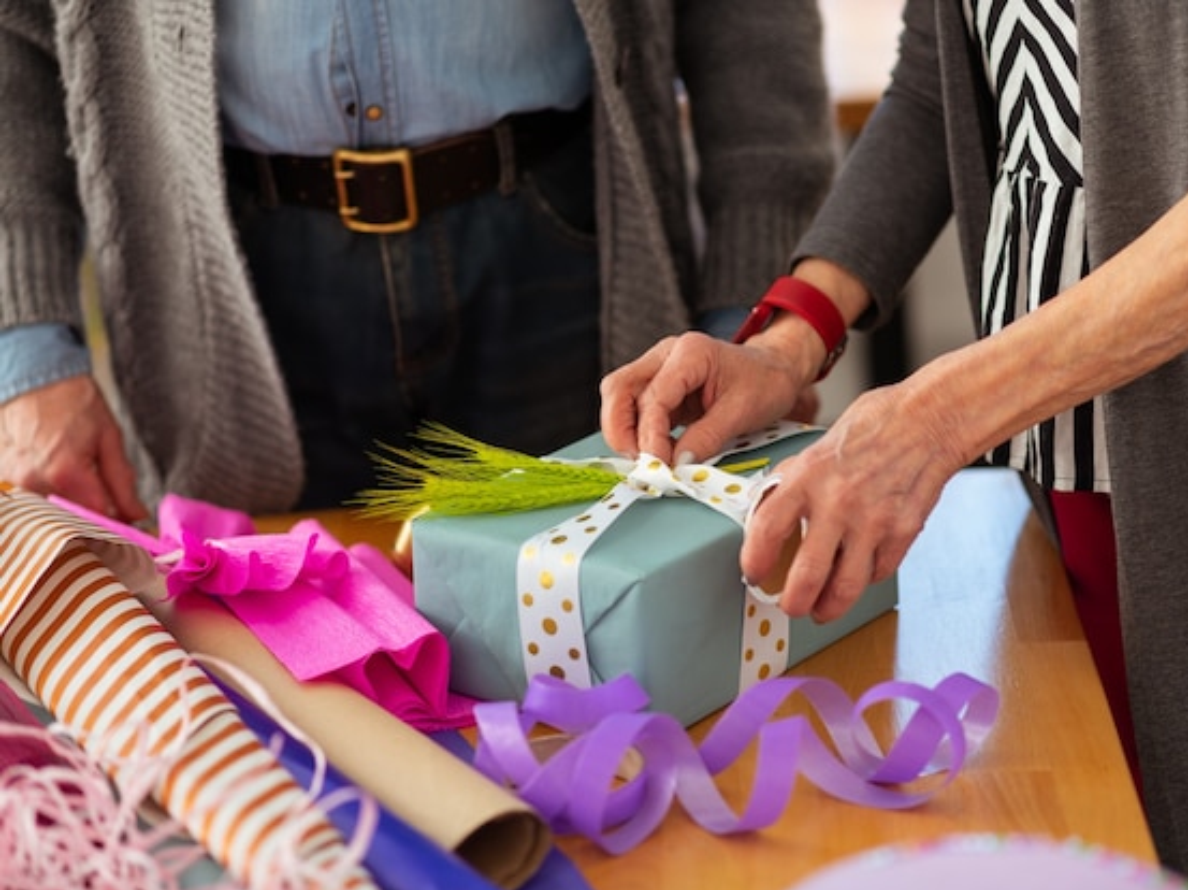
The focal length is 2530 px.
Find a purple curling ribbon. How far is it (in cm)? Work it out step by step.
Location: (694, 768)
Edge pixels: (480, 768), (982, 738)
Span in the image = sqrt((982 - 480)^2 + (768 - 738)^2) = 503 px
Real span ≈ 26.9 cm
Depth = focal length * real span / span in the image = 2530 * 26.9 / 503 = 135.3 cm
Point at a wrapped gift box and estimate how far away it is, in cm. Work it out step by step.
Location: (621, 594)
Edge pixels: (415, 585), (892, 607)
Span in the image = sqrt((892 - 415)^2 + (607 - 585)^2) = 478 px
Real span ≈ 27.0 cm
Depth = focal length * real span / span in the image = 2530 * 27.0 / 478 = 142.9 cm
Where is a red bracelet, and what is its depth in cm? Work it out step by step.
Location: (804, 310)
Edge pixels: (759, 302), (845, 334)
Span in the image = sqrt((845 - 759)^2 + (334 - 302)^2) = 92 px
Real span ≈ 6.2 cm
Depth = focal length * real span / span in the image = 2530 * 6.2 / 92 = 170.5 cm
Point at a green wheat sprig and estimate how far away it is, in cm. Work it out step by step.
Location: (473, 478)
Edge pixels: (364, 491), (619, 480)
Span in the image = sqrt((619 - 364)^2 + (491 - 480)^2) = 255 px
Real span ≈ 15.3 cm
Depth = focal length * real span / span in the image = 2530 * 15.3 / 255 = 151.8 cm
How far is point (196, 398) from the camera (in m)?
2.041
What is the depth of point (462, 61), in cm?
192.8
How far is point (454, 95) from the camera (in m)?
1.938
